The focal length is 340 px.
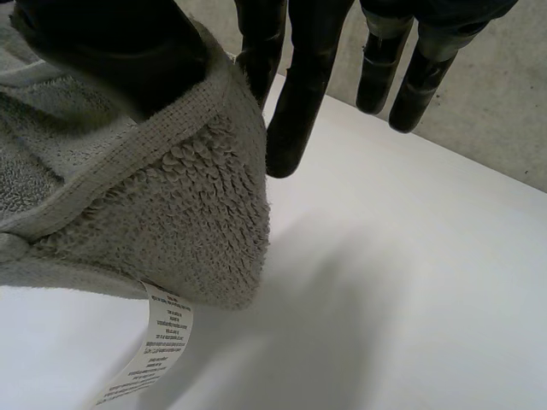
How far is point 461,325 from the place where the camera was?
33.6cm

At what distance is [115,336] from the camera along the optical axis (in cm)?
26.6

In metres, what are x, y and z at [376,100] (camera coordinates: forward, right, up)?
(0.179, 0.056, 0.054)

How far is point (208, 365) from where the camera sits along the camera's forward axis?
265 mm

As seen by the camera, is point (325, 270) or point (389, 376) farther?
point (325, 270)

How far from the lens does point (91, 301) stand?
0.918ft

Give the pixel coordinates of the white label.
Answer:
(158, 341)

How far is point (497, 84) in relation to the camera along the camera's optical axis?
1.806 feet

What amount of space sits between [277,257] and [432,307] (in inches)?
6.64

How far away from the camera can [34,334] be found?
25.5 cm

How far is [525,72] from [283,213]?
1.510ft

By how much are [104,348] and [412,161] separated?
49.5cm

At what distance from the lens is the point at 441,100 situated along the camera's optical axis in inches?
23.78

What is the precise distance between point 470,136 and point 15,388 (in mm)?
690

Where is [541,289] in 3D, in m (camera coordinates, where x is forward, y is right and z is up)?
(0.390, 0.317, -0.102)

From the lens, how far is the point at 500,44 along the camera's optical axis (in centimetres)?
53.2

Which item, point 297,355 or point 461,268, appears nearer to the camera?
point 297,355

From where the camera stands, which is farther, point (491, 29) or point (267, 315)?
point (491, 29)
